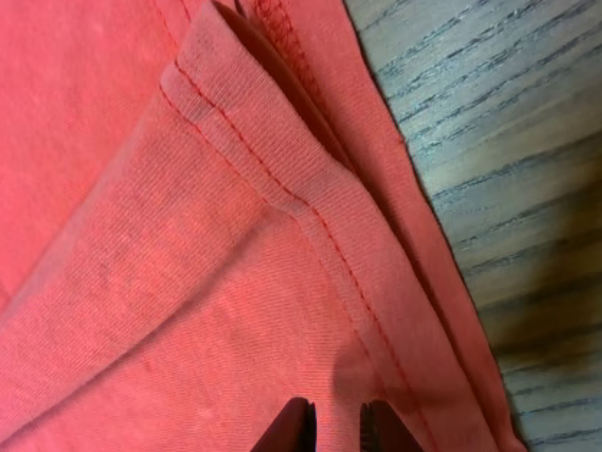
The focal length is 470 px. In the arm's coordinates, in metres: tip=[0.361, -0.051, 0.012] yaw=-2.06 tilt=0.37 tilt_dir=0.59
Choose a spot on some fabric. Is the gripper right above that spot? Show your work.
Fabric: pixel (164, 259)
Going straight down, the gripper lands at: (357, 386)
Offset right in the picture: about -0.047 m
Offset up in the picture: about 0.027 m
Picture right, in the arm's axes = (cos(yaw), sin(yaw)) = (cos(-2.06), sin(-2.06)) = (-0.470, -0.883)
Picture up, in the arm's axes = (-sin(yaw), cos(yaw)) = (0.883, -0.470)
Move = offset right * picture right + offset up * picture up = -0.047 * (-0.470, -0.883) + 0.027 * (0.883, -0.470) = (0.046, 0.029) m
New position = tip + move = (0.361, -0.051) + (0.046, 0.029) = (0.407, -0.022) m
Length of the move = sqrt(0.046^2 + 0.029^2) = 0.054 m
Lined up (within 0.02 m)? 0.054 >= 0.02, so no
